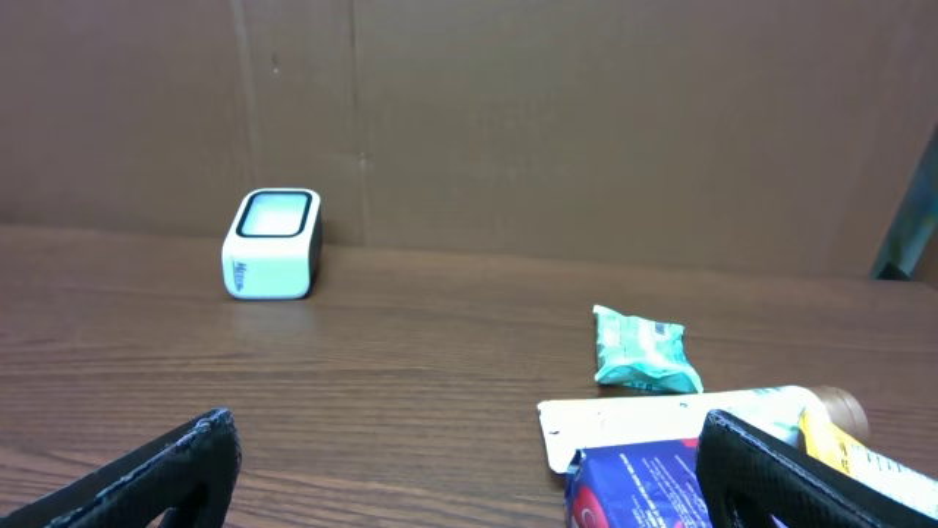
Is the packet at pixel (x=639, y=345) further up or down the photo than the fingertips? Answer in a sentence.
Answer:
The packet at pixel (x=639, y=345) is further up in the photo.
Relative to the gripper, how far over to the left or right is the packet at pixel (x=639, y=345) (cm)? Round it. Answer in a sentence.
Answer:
To line the gripper up with the packet at pixel (x=639, y=345), it needs to move 15 cm right.
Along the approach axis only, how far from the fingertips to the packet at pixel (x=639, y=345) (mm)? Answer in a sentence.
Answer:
Projected onto the approach axis, the distance from the fingertips to the packet at pixel (x=639, y=345) comes to 274 mm.
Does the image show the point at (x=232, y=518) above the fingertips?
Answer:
No.
